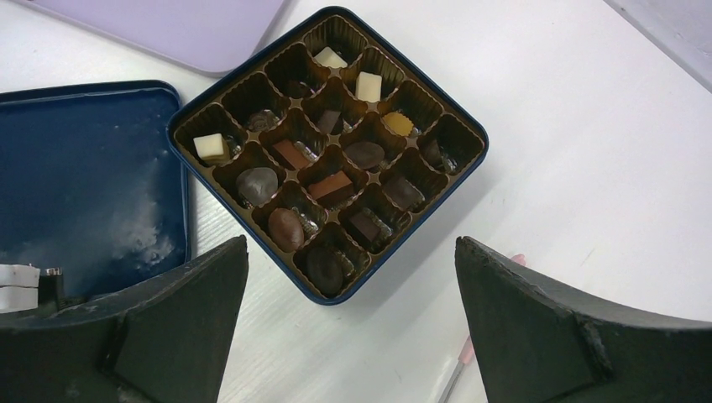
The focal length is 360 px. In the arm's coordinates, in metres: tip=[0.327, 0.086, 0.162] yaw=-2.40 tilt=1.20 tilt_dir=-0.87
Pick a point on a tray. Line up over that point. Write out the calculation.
Tray: at (283, 84)
Spot straight below the gripper: (334, 276)
Error right in the image ~ -0.047 m
Error up in the image ~ 0.161 m
Image right, in the arm's axes = (cos(yaw), sin(yaw)) = (cos(-2.40), sin(-2.40)) = (-0.737, -0.675)
Image up, in the arm's axes = (-sin(yaw), cos(yaw)) = (0.675, -0.737)
Move = error right * image right + error up * image up = -0.047 * (-0.737, -0.675) + 0.161 * (0.675, -0.737) = (0.143, -0.087) m
New position = tip + move = (0.327, 0.086) + (0.143, -0.087) = (0.470, -0.001) m
Distance to move = sqrt(0.143**2 + (-0.087)**2) = 0.167 m
Lined up to begin with (within 0.02 m)? 0.167 >= 0.02, so no
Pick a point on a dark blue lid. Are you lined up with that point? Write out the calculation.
Dark blue lid: at (95, 188)
Spot straight below the gripper: (334, 276)
Error right in the image ~ -0.199 m
Error up in the image ~ 0.072 m
Image right, in the arm's axes = (cos(yaw), sin(yaw)) = (cos(-2.40), sin(-2.40)) = (-0.737, -0.675)
Image up, in the arm's axes = (-sin(yaw), cos(yaw)) = (0.675, -0.737)
Move = error right * image right + error up * image up = -0.199 * (-0.737, -0.675) + 0.072 * (0.675, -0.737) = (0.195, 0.081) m
New position = tip + move = (0.327, 0.086) + (0.195, 0.081) = (0.522, 0.167) m
Distance to move = sqrt(0.195**2 + 0.081**2) = 0.211 m
Lined up (within 0.02 m)? 0.211 >= 0.02, so no
